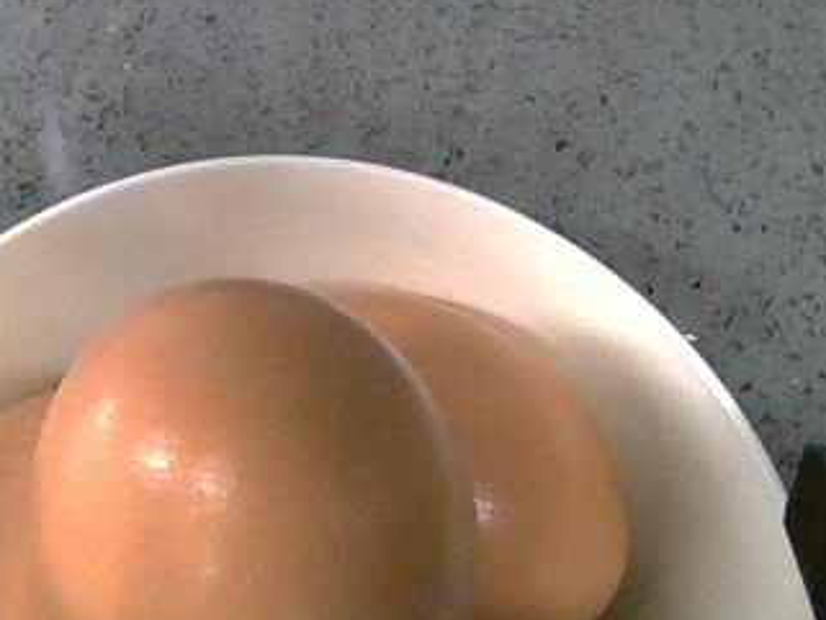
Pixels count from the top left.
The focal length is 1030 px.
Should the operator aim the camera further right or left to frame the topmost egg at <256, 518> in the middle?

Left.

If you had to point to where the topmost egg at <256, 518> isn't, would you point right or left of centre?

Right.

